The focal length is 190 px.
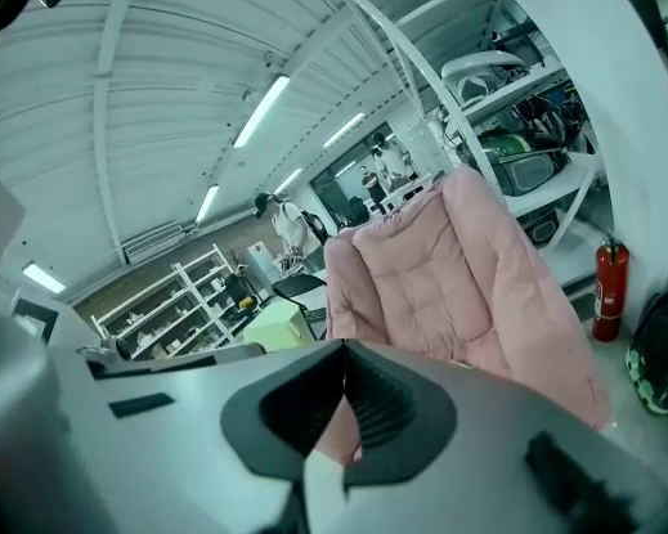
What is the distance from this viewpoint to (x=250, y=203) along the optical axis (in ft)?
16.821

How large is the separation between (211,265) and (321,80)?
4688 mm

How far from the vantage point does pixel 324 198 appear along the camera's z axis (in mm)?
5212

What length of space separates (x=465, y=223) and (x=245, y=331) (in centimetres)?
243.9

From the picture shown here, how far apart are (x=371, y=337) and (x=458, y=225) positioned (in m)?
0.459

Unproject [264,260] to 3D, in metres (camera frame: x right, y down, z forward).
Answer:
(-1.833, -0.149, 5.010)

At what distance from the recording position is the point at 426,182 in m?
2.460

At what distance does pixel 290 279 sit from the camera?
129.9 centimetres

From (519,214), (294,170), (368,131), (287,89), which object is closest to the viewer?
(519,214)

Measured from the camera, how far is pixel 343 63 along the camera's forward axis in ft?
6.988

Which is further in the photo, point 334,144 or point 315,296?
point 334,144

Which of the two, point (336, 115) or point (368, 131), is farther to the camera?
point (368, 131)

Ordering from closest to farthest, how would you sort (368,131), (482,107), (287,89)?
1. (482,107)
2. (287,89)
3. (368,131)

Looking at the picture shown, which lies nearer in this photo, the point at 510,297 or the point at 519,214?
the point at 510,297

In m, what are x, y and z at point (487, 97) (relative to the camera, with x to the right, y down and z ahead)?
(0.514, -0.558, 0.394)

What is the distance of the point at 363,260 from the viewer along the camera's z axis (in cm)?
76.5

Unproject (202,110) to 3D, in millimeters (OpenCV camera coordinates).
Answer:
(-1673, -1882, 1706)

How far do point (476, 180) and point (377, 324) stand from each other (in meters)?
0.578

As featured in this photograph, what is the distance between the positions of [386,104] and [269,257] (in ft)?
16.581

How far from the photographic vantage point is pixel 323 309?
1520 millimetres

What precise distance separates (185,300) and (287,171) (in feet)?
13.492

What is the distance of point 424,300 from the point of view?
24.86 inches

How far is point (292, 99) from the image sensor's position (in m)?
2.523
